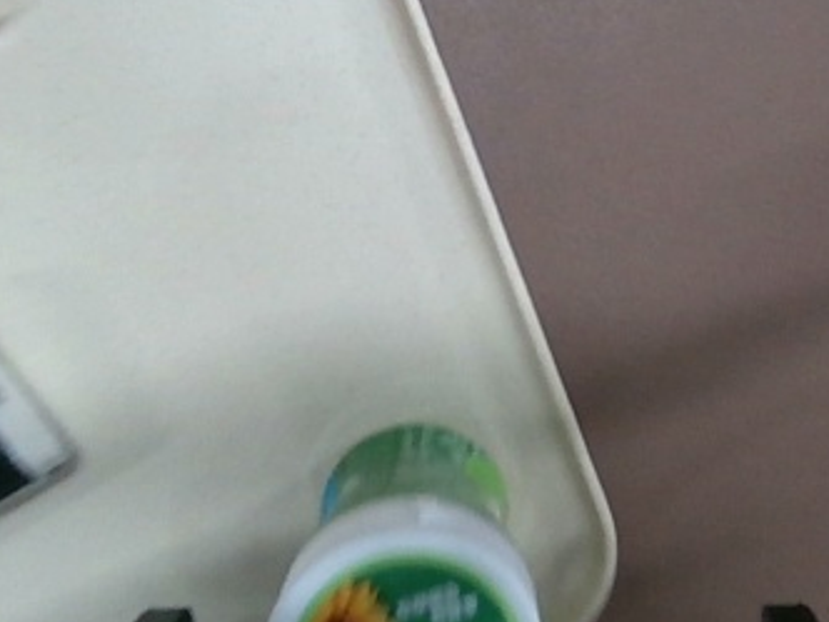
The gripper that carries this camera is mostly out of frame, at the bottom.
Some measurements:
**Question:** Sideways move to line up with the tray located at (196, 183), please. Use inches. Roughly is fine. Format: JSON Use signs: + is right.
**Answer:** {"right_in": -3}

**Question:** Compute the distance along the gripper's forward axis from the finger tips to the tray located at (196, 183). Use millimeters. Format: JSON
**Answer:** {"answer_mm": 105}

